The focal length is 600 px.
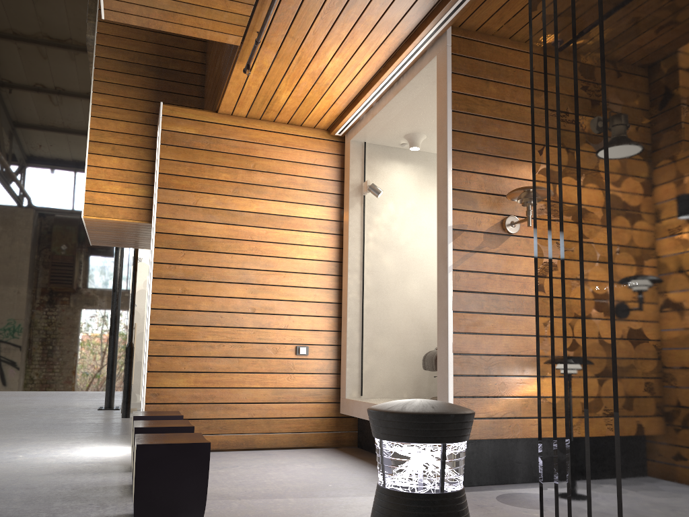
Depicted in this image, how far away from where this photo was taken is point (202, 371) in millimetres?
5230

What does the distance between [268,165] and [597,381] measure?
15.7 ft

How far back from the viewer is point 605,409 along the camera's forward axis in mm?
1193

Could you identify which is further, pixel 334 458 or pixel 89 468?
pixel 334 458

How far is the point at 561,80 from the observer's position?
1322mm

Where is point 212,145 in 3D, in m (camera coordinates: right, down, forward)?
(-1.21, -1.31, 5.47)

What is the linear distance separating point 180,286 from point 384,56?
256cm

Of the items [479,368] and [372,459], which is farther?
[372,459]

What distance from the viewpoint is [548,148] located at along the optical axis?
1.34 m

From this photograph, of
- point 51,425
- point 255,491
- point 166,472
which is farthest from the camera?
point 51,425

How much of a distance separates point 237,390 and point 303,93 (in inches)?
104

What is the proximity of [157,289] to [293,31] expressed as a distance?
2.42 m

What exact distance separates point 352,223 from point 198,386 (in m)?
2.05

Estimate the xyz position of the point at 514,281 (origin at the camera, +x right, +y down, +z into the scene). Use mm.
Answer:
(1134, -48, 3978)

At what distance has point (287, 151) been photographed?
571 cm

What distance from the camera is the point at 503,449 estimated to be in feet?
13.1

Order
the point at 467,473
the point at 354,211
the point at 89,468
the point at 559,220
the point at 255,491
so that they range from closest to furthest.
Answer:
1. the point at 559,220
2. the point at 255,491
3. the point at 467,473
4. the point at 89,468
5. the point at 354,211

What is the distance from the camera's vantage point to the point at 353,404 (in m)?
5.25

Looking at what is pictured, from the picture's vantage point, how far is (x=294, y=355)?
18.1 ft

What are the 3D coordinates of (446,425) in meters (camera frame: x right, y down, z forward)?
(0.24, 0.32, 1.39)

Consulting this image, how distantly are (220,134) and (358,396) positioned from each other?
2.73 meters

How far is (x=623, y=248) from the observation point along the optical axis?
1.15m

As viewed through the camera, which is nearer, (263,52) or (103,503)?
(103,503)
